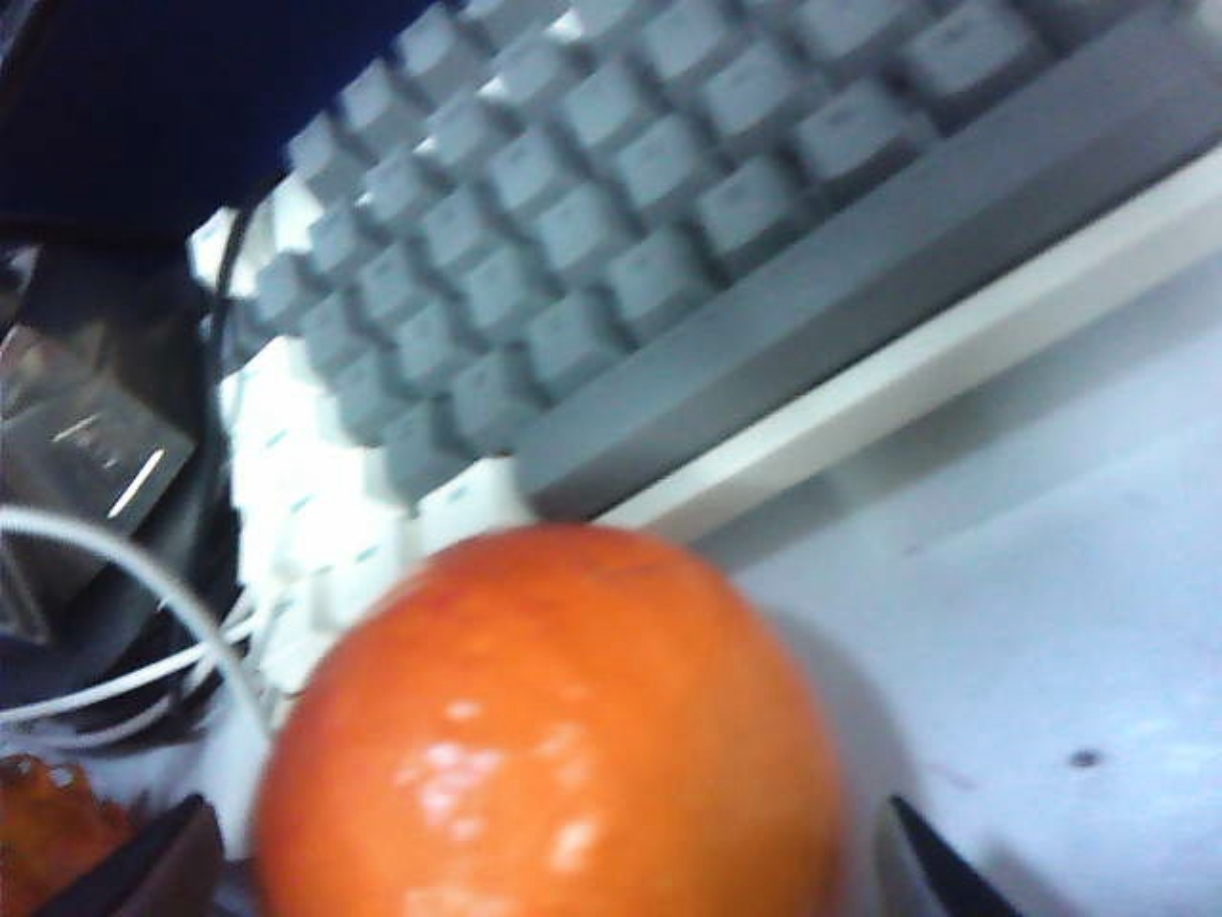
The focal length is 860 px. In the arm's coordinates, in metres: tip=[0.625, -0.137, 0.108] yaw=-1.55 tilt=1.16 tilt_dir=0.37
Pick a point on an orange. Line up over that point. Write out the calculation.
Orange: at (556, 726)
Spot straight below the gripper: (542, 808)
Error right in the image ~ 0.012 m
Error up in the image ~ 0.005 m
Image right, in the arm's axes = (cos(yaw), sin(yaw)) = (cos(-1.55), sin(-1.55)) = (0.021, -1.000)
Image up, in the arm's axes = (-sin(yaw), cos(yaw)) = (1.000, 0.021)
Move = error right * image right + error up * image up = 0.012 * (0.021, -1.000) + 0.005 * (1.000, 0.021) = (0.005, -0.012) m
Target = tip + move = (0.625, -0.137) + (0.005, -0.012) = (0.630, -0.149) m
Length of the move = sqrt(0.005**2 + (-0.012)**2) = 0.013 m
Lined up already (within 0.02 m)? 0.013 < 0.02, so yes
